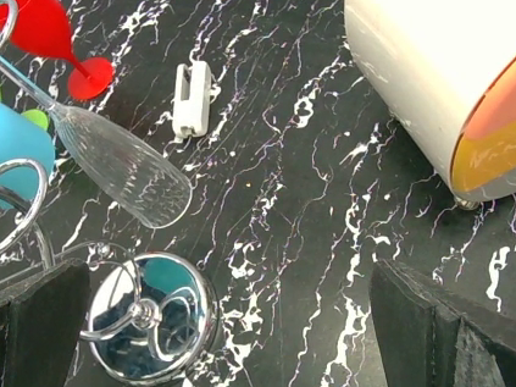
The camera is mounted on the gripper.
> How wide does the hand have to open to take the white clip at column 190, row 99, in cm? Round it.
Approximately 5 cm.
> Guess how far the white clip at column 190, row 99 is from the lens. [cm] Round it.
Approximately 59 cm.
